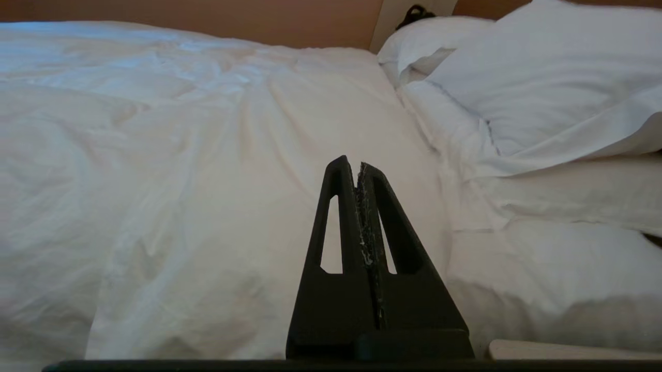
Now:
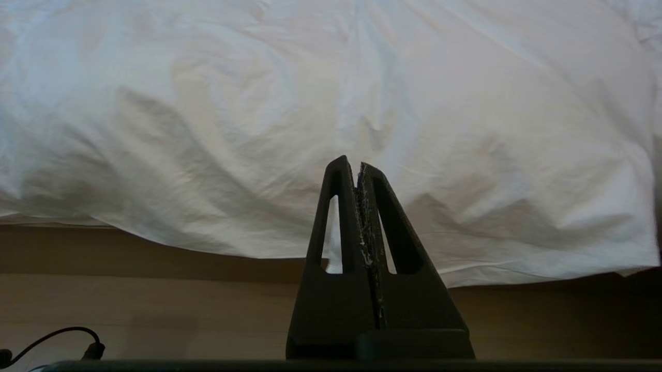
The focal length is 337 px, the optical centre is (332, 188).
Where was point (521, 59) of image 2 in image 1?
[310, 195]
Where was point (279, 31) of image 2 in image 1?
[119, 137]
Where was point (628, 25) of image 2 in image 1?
[435, 170]
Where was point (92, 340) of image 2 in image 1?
out of view
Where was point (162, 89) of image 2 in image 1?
out of view
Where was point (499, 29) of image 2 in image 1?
[306, 162]
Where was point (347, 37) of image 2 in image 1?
[180, 151]
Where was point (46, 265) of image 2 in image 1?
out of view
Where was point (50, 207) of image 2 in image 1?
out of view
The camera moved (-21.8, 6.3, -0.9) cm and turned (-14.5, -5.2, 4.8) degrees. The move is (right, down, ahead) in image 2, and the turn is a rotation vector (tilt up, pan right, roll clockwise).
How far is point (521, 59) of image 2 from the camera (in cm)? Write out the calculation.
Match in image 1: (310, 195)
Lens distortion: small
Corrected for the turn = (310, 195) rotated by (14.5, 5.2, -4.8) degrees = (338, 109)
Shift in x = 338 - 521 = -183 px
Pixels from centre = 338 - 332 = 6 px
Depth = (focal length · move right - pixels from centre · move ahead) / shift = (337 · (-21.8) - 6 · (-0.9)) / (-183) = (-7346.6 - (-5.4)) / (-183) = -7341.2 / (-183) = 40.1 cm
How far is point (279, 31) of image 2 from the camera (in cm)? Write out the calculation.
Match in image 1: (119, 137)
Lens distortion: small
Corrected for the turn = (119, 137) rotated by (14.5, 5.2, -4.8) degrees = (141, 67)
Shift in x = 141 - 279 = -138 px
Pixels from centre = 141 - 332 = -191 px
Depth = (focal length · move right - pixels from centre · move ahead) / shift = (337 · (-21.8) - (-191) · (-0.9)) / (-138) = (-7346.6 - 171.9) / (-138) = -7518.5 / (-138) = 54.5 cm
